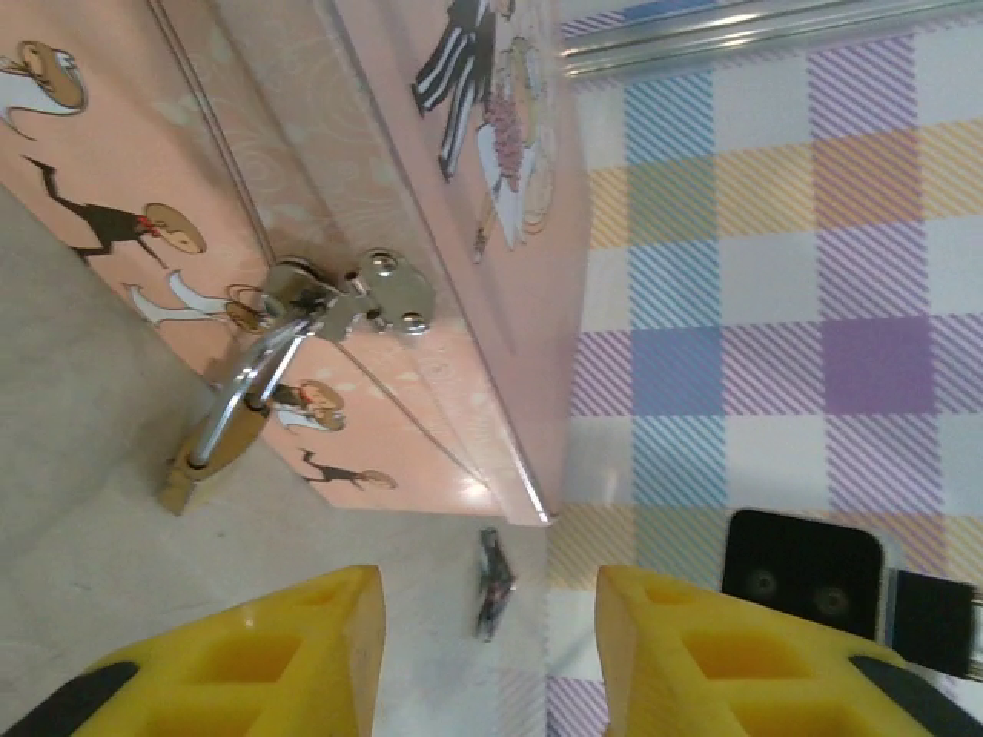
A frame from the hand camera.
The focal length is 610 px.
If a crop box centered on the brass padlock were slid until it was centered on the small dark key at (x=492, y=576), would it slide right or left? right
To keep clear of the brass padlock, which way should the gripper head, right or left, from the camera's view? right
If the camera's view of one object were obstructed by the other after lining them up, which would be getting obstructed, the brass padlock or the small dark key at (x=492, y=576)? the small dark key
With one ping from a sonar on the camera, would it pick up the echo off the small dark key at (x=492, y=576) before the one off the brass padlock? no
